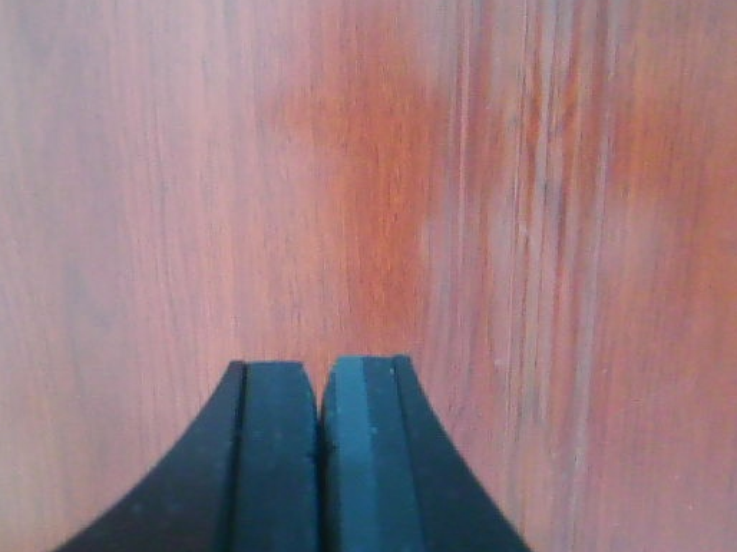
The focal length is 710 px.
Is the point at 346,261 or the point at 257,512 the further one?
the point at 346,261

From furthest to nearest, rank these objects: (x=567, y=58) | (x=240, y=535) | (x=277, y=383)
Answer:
(x=567, y=58), (x=277, y=383), (x=240, y=535)

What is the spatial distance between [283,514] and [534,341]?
0.216m

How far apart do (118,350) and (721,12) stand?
25.1cm

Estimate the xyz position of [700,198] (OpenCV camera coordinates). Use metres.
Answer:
(0.115, -0.027, 0.257)

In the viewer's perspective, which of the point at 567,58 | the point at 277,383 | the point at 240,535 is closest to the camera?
the point at 240,535

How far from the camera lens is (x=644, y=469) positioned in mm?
293

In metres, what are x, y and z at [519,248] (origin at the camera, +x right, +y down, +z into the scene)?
(0.055, -0.010, 0.267)

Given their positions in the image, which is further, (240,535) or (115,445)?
(115,445)

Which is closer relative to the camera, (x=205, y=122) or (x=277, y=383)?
(x=277, y=383)

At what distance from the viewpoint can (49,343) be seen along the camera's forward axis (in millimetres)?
290

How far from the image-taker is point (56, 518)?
1.042ft

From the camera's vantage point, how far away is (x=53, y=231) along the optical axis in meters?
0.270

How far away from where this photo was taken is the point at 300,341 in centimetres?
28.1

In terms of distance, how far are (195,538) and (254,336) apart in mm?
216

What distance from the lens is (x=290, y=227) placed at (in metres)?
0.269

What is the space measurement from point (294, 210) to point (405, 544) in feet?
0.669

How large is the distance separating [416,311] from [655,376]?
9.2cm

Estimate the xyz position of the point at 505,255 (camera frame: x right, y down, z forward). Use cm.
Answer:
(5.0, -0.8, 26.8)

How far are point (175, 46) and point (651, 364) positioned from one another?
0.210 meters

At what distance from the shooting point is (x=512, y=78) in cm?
24.9

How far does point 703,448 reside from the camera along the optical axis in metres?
0.289

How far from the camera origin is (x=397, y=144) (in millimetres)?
252
